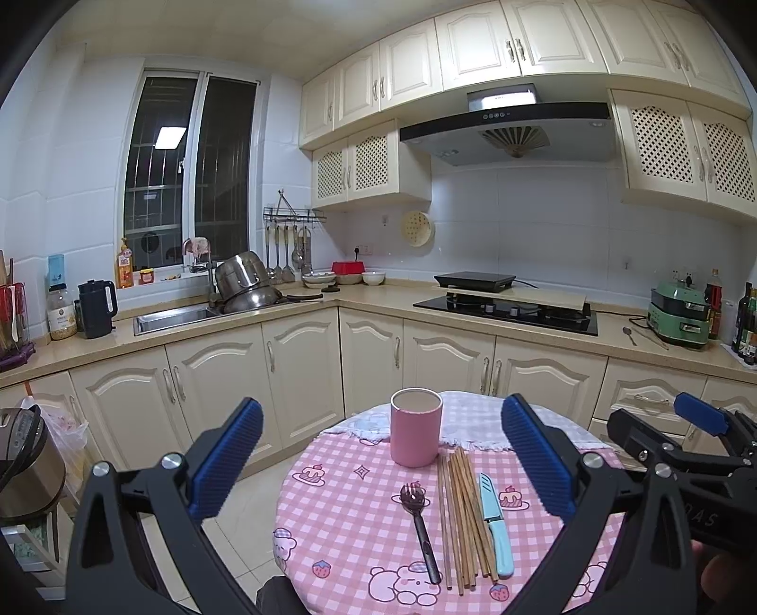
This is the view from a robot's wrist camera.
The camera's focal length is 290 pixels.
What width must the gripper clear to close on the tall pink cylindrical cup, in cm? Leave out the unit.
7.7
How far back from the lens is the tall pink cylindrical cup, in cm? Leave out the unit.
40.7
